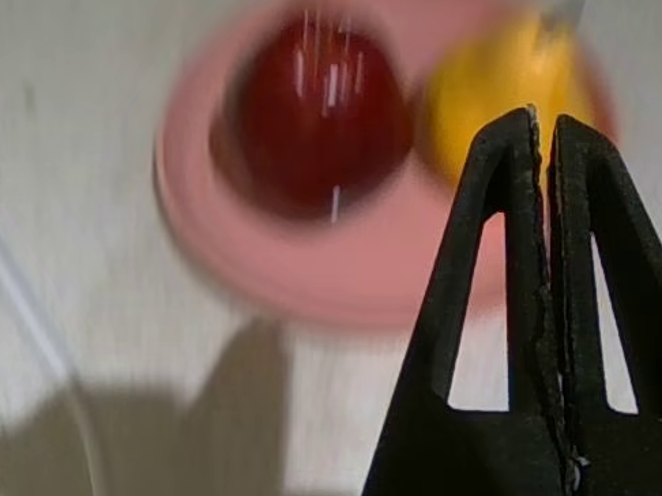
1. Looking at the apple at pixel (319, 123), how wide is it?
That'd be about 7.2 cm.
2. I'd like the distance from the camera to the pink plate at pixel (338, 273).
It's 37.4 cm away.
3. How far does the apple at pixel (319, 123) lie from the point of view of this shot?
I'd estimate 32.9 cm.
